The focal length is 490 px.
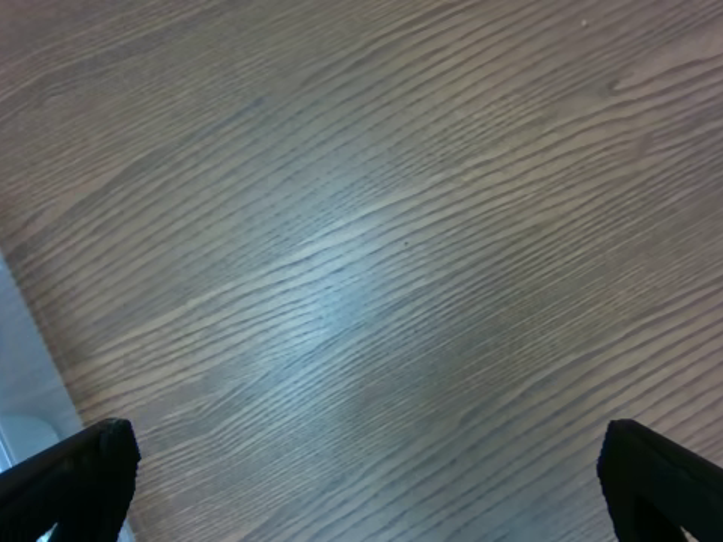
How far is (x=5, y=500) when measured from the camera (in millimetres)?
64

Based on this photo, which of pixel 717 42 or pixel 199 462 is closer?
pixel 199 462

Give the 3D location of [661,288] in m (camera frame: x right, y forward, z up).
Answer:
(0.220, 0.356, -0.013)

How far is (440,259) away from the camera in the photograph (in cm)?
36.4

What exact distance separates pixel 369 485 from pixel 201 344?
159mm

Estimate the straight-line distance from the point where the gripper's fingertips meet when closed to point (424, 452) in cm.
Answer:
27.3

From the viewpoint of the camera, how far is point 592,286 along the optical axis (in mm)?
358

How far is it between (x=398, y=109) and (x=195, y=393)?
0.264m

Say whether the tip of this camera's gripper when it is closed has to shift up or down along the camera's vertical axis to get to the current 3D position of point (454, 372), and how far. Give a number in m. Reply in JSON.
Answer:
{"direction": "down", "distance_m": 0.039}

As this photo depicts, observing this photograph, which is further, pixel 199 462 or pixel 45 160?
pixel 45 160

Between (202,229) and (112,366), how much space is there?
0.121 metres

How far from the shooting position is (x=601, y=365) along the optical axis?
1.151 ft

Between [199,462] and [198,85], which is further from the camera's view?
[198,85]

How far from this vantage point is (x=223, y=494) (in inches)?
13.70

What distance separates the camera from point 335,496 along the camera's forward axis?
0.345 metres

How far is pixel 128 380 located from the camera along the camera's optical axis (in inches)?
14.16

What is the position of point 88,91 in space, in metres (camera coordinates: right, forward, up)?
(-0.219, 0.388, 0.144)

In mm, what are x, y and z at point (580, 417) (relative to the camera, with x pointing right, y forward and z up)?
(156, 347, -105)

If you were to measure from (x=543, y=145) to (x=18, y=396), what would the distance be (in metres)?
0.405

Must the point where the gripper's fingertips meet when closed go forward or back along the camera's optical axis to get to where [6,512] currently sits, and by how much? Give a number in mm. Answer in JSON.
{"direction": "back", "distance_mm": 32}

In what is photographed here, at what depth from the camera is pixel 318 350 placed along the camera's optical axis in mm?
358

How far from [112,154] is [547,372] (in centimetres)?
37.0

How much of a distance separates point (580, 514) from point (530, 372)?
102mm

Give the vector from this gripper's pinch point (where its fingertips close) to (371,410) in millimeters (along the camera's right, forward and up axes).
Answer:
(8, 257, -66)

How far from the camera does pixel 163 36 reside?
0.392 meters
